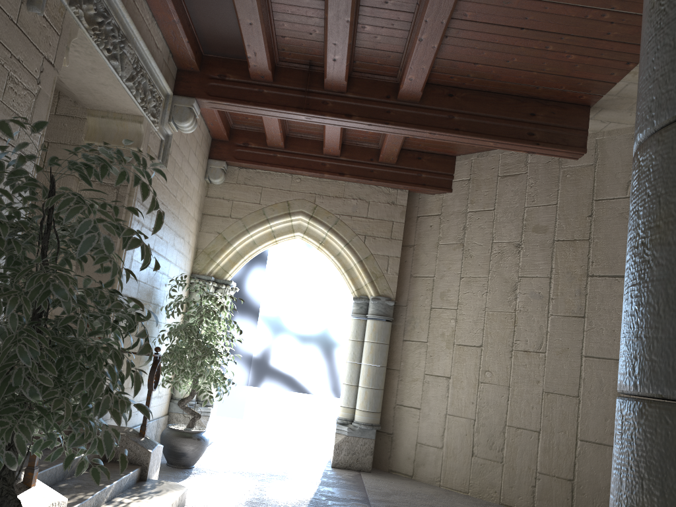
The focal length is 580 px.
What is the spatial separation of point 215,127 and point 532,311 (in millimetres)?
3489

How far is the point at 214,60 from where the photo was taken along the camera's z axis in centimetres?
465

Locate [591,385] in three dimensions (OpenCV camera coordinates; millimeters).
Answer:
(2081, 856, 4795)

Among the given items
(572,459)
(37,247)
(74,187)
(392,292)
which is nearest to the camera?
(37,247)

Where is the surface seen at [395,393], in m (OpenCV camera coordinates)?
(0.60, 1.18, 6.11)

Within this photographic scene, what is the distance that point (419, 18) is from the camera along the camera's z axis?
11.9 ft

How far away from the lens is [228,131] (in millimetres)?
5992

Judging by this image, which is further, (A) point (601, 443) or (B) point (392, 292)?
(B) point (392, 292)

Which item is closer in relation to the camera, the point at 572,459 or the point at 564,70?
the point at 564,70

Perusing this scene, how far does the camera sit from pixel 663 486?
44 centimetres

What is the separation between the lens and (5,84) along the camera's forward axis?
2.40 metres

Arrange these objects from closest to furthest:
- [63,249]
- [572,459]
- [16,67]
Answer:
[63,249] < [16,67] < [572,459]

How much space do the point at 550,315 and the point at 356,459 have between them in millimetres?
2351

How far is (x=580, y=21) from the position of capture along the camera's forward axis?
3650 mm

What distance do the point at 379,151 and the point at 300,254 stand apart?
2341mm

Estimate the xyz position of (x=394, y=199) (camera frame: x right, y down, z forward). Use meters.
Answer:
(0.60, -0.87, 6.22)

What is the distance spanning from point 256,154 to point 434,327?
257cm

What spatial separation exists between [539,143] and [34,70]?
359 cm

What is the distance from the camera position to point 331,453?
249 inches

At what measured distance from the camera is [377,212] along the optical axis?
6.20m

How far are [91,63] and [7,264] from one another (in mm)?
2140

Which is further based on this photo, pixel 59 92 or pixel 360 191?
pixel 360 191

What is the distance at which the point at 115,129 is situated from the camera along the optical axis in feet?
13.4
